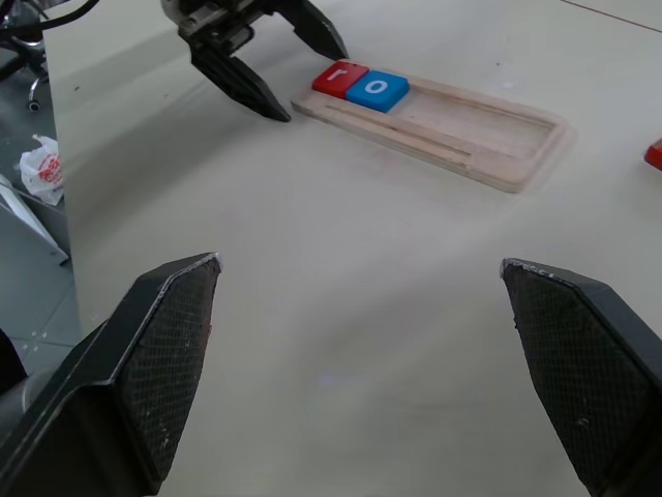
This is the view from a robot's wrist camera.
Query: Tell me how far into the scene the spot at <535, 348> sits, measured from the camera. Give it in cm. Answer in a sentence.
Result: Seen from the camera, the spot at <535, 348> lies at a depth of 9 cm.
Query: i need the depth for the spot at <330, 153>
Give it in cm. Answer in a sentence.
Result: The camera sees the spot at <330, 153> at a depth of 25 cm.
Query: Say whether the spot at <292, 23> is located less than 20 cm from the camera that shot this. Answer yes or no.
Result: No.
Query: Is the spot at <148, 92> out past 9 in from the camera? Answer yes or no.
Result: Yes.
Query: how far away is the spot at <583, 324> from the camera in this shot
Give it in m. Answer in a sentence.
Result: The spot at <583, 324> lies at roughly 0.07 m from the camera.
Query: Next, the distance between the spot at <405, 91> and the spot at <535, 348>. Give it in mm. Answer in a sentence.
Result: Going straight from the spot at <405, 91> to the spot at <535, 348> covers 217 mm.
